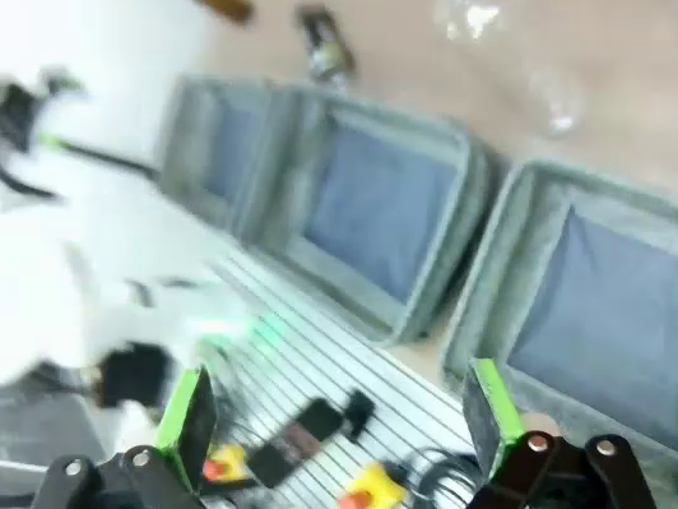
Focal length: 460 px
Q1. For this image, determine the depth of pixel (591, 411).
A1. 14.5 inches.

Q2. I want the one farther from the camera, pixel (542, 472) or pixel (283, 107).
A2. Pixel (283, 107).

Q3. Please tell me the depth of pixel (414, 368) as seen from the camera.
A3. 20.5 inches.

